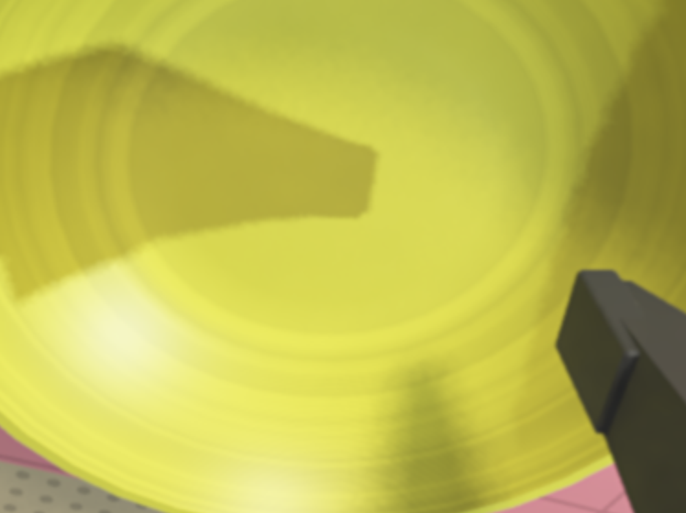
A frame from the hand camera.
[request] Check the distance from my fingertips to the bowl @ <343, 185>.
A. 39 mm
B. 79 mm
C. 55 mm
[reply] A. 39 mm
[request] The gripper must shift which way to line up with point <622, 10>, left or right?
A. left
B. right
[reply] B. right
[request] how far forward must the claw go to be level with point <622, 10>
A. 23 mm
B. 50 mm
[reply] A. 23 mm
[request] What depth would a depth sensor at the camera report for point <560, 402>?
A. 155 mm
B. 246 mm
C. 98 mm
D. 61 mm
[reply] A. 155 mm
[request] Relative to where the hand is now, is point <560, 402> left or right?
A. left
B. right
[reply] B. right
